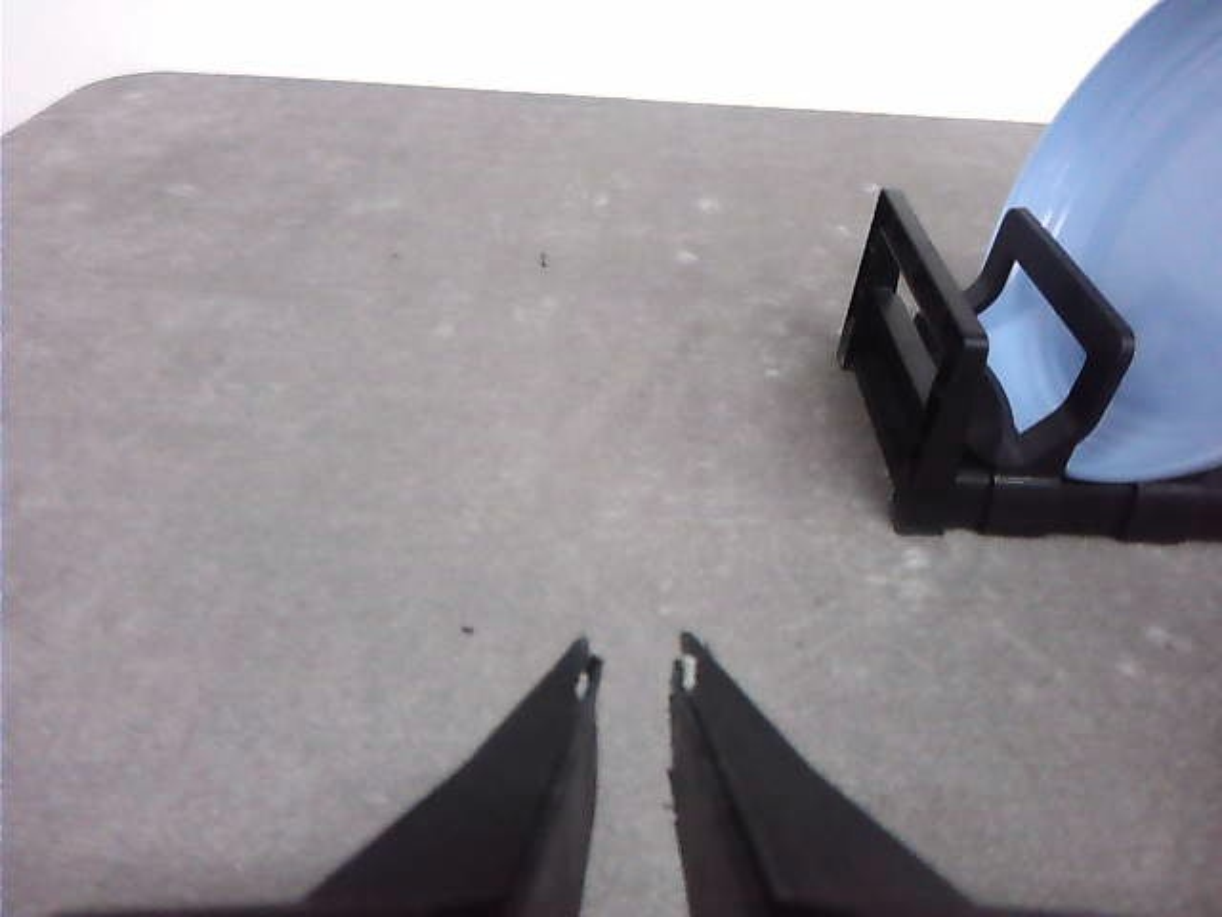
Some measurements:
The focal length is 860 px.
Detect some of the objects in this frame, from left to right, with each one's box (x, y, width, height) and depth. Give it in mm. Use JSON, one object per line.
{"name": "black dish rack", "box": [838, 189, 384, 354], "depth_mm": 336}
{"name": "light blue plate", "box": [981, 0, 241, 481], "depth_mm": 357}

